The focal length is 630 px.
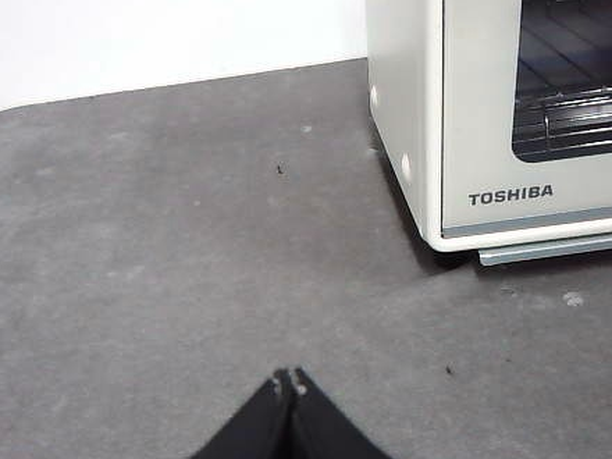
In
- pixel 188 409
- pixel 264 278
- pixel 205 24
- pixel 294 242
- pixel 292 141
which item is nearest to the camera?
pixel 188 409

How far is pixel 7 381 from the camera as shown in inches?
12.63

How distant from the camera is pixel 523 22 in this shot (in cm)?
27.8

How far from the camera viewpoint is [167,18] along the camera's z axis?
0.693 metres

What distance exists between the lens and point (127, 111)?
672 mm

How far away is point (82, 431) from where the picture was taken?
0.285 metres

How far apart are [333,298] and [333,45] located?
1.477 feet

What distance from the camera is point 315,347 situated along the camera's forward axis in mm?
318

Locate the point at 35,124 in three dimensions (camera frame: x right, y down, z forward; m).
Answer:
(-0.288, -0.112, 0.675)

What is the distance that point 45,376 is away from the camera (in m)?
0.321

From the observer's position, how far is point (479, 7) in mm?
272

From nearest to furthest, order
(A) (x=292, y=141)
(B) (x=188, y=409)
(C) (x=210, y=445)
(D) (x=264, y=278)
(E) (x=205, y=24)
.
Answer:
(C) (x=210, y=445) → (B) (x=188, y=409) → (D) (x=264, y=278) → (A) (x=292, y=141) → (E) (x=205, y=24)

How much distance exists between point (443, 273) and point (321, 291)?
6.9 centimetres

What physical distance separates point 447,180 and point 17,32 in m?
0.563

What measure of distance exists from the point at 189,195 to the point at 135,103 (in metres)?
0.258

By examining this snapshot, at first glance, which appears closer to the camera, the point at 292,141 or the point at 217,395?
the point at 217,395

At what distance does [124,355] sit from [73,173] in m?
0.272

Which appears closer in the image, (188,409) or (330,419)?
(330,419)

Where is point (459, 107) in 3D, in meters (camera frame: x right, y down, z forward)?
(0.070, -0.056, 0.295)

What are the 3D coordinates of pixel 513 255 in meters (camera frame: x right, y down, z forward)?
(0.109, 0.014, 0.336)

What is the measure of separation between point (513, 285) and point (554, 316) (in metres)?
0.030

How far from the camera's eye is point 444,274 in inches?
14.11
